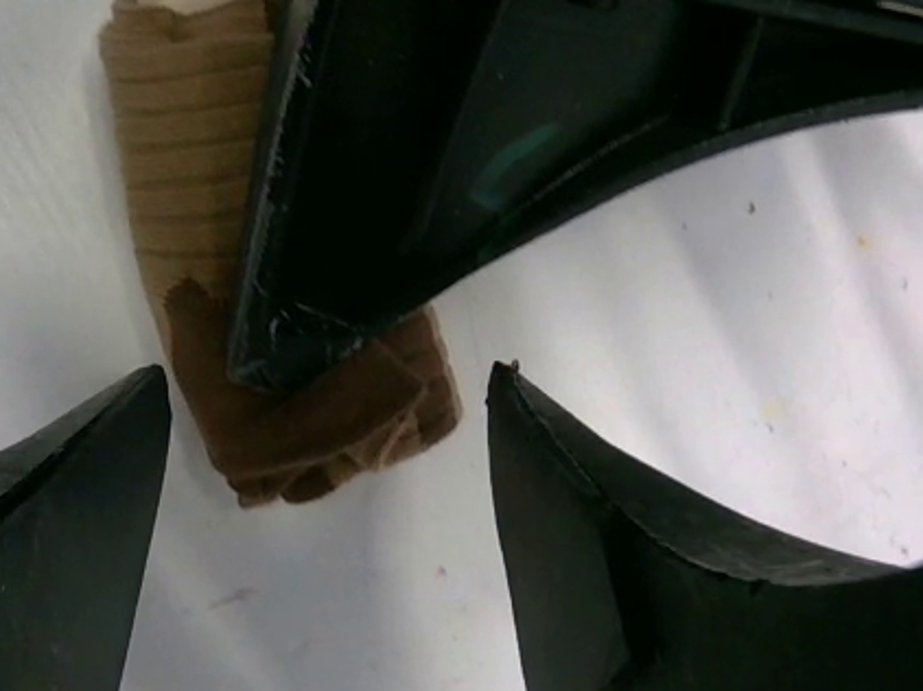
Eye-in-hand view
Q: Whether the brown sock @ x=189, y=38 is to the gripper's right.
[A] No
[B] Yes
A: A
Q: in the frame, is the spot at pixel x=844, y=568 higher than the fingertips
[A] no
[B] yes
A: A
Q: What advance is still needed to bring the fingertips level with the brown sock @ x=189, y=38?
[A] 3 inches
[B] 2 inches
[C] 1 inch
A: B
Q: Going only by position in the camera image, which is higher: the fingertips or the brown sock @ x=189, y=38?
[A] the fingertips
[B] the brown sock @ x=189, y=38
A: B
